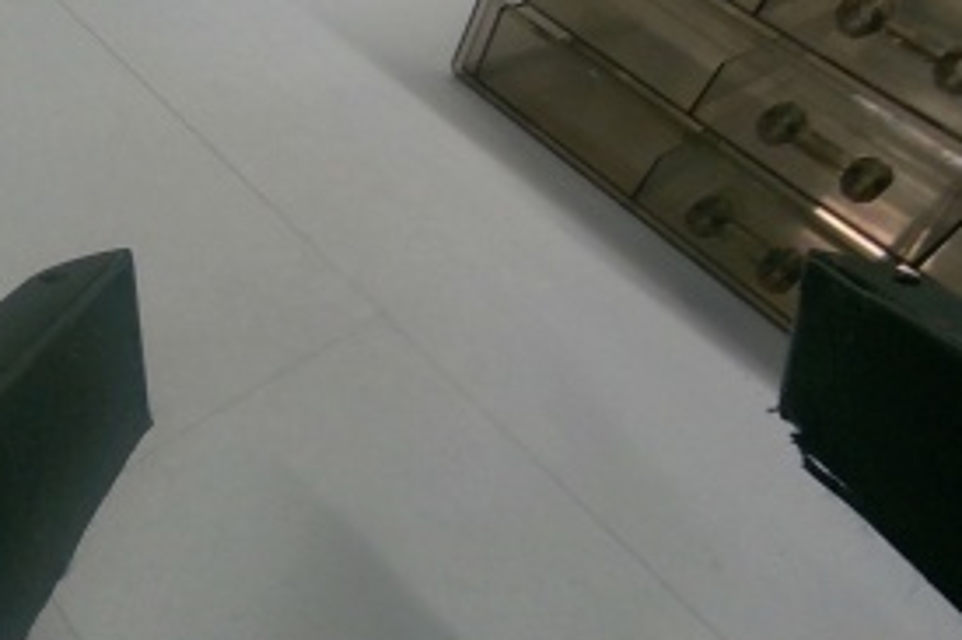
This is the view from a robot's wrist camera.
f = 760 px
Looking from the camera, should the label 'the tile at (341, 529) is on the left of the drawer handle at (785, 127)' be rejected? no
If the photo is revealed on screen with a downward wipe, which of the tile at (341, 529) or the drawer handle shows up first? the drawer handle
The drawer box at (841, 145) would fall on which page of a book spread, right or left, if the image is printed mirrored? left
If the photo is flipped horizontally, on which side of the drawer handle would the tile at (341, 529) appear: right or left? right
